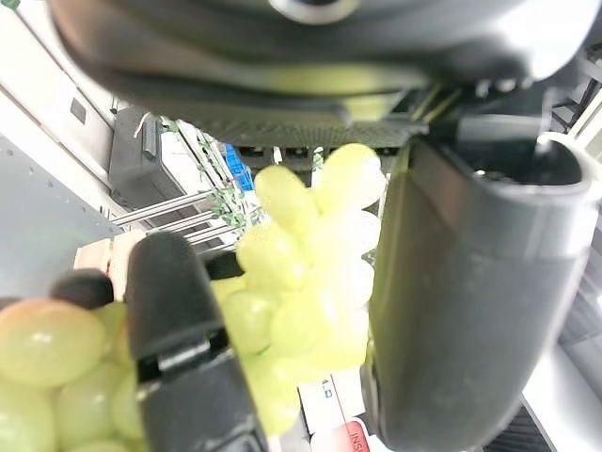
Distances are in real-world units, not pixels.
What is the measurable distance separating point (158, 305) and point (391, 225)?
2.35 inches

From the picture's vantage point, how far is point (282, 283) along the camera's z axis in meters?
0.100

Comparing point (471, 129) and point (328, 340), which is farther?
point (328, 340)

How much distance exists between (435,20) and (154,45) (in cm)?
4.5

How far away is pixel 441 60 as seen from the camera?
4.8cm

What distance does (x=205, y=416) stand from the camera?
77 mm

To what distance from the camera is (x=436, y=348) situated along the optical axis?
0.065 meters

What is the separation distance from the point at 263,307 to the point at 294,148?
0.188 ft

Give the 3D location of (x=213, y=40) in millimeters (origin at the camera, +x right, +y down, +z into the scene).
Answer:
(-17, -31, 46)

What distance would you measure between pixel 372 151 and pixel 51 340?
11.3 cm

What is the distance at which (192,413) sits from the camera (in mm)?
76

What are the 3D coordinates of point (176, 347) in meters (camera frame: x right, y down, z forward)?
(-0.032, 0.025, 0.064)

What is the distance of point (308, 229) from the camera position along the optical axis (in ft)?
0.360

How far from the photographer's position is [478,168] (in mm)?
61

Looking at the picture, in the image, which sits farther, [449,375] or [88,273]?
[88,273]

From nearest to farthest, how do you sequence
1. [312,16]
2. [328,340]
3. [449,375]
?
[312,16] < [449,375] < [328,340]

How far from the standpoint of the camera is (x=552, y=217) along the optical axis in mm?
49
